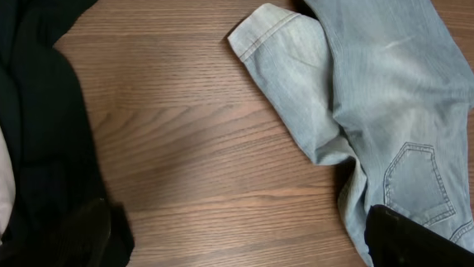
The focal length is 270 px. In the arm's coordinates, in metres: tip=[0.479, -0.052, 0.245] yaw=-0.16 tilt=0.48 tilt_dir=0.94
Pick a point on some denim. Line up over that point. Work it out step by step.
Denim: at (364, 71)
Where the gripper would land: (192, 139)
Offset right in the picture ≈ 0.245 m
Offset up in the picture ≈ 0.097 m
Picture right, in the arm's axes = (cos(yaw), sin(yaw)) = (cos(-0.16), sin(-0.16)) = (0.987, -0.159)
Picture up, in the arm's axes = (-sin(yaw), cos(yaw)) = (0.159, 0.987)
Move = offset right × picture right + offset up × picture up = 0.245 × (0.987, -0.159) + 0.097 × (0.159, 0.987) = (0.257, 0.057) m
Goal = tip + move = (0.479, -0.052) + (0.257, 0.057) = (0.736, 0.005) m
Distance to move = √(0.257² + 0.057²) = 0.263 m
Already lined up (within 0.02 m)? 0.263 ≥ 0.02, so no
